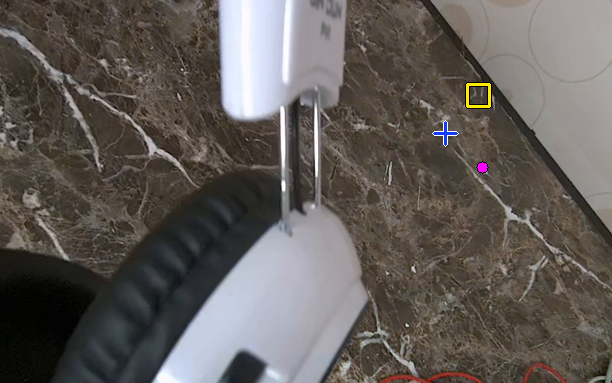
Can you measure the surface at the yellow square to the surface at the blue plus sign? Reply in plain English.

About 78 millimeters apart.

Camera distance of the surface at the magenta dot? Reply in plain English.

It's 497 millimeters away.

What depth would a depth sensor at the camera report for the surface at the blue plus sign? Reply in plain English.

Roughly 501 millimeters from the viewpoint.

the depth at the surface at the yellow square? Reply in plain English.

Estimated at 529 millimeters.

